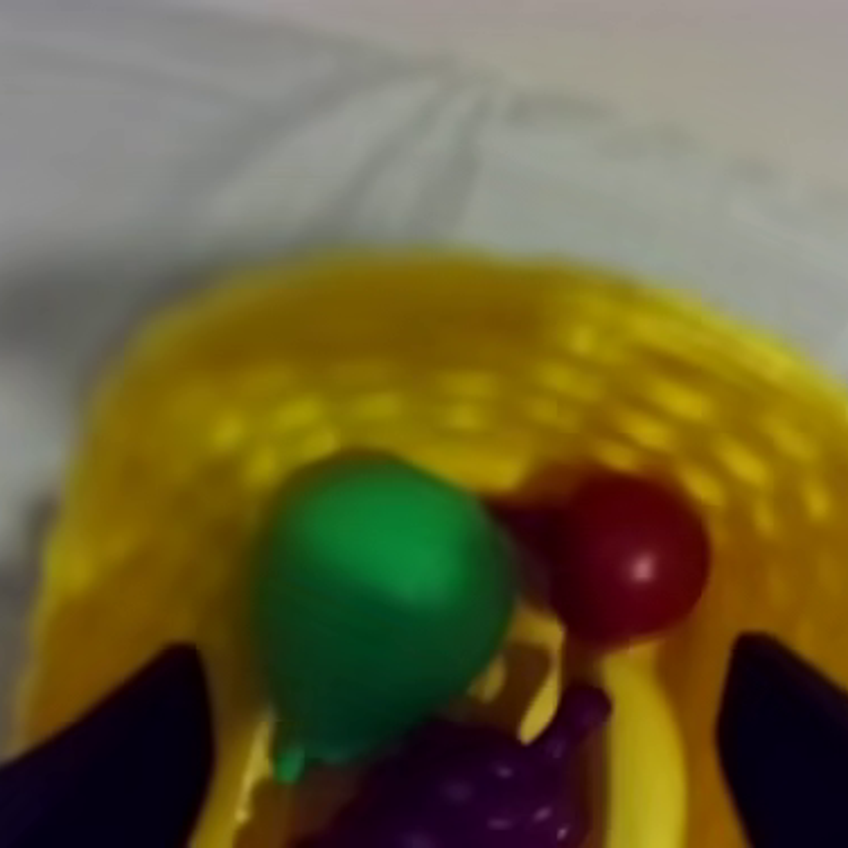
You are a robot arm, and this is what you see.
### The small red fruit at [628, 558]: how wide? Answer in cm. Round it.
About 4cm.

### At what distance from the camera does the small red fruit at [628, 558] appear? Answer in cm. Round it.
About 23cm.

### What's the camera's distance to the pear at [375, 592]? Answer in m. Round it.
About 0.21m.

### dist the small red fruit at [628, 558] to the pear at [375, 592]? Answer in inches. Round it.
About 3in.

